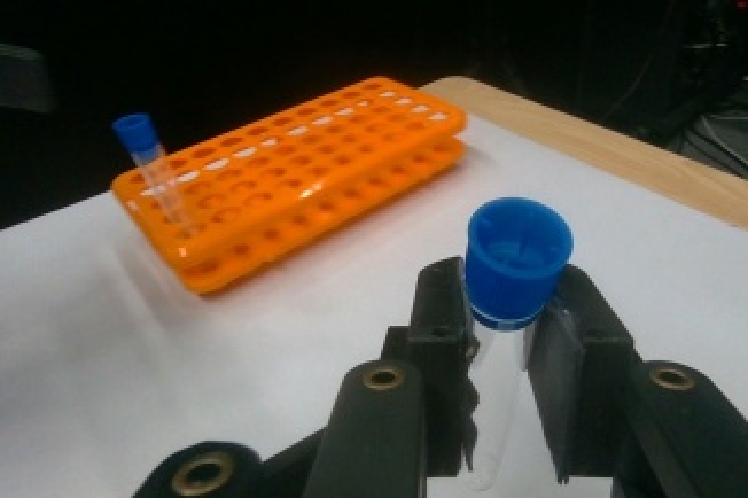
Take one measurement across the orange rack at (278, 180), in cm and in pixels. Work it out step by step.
Physical size ~ 23.7 cm
Edges: (149, 239), (463, 117)
Apparent size = sqrt((463 - 149)**2 + (239 - 117)**2) = 337 px
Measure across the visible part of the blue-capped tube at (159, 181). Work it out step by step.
Physical size ~ 6.9 cm
Edges: (126, 114), (184, 229)
Apparent size = sqrt((184 - 126)**2 + (229 - 114)**2) = 129 px
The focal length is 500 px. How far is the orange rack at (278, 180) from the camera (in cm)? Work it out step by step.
Distance from the camera = focal length * physical size / apparent size = 500 * 23.7 / 337 = 35.2 cm
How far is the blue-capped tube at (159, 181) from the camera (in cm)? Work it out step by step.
Distance from the camera = focal length * physical size / apparent size = 500 * 6.9 / 129 = 26.7 cm
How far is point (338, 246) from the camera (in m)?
0.36
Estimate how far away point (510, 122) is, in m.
0.53
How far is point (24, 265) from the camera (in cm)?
36.5
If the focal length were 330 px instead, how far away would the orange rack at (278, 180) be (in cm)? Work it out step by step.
Distance from the camera = focal length * physical size / apparent size = 330 * 23.7 / 337 = 23.2 cm
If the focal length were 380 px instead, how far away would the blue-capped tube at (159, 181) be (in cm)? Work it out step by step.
Distance from the camera = focal length * physical size / apparent size = 380 * 6.9 / 129 = 20.3 cm
